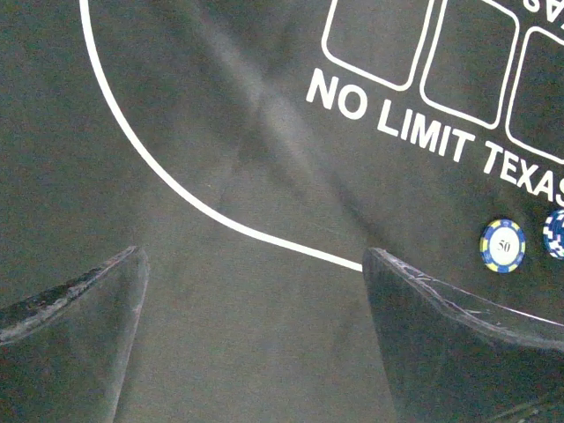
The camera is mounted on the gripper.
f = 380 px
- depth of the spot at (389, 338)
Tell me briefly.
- The camera is separated from the spot at (389, 338) by 4.8 inches.
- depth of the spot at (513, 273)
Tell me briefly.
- The camera is separated from the spot at (513, 273) by 11.8 inches.
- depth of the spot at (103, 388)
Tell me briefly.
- The camera is separated from the spot at (103, 388) by 4.2 inches.
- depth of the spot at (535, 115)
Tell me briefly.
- The camera is separated from the spot at (535, 115) by 12.0 inches.
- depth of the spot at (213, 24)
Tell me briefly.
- The camera is separated from the spot at (213, 24) by 8.8 inches.
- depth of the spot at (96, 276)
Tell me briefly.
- The camera is separated from the spot at (96, 276) by 4.3 inches.
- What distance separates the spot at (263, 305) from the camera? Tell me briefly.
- Relative to the camera, the spot at (263, 305) sits at a depth of 9.3 inches.
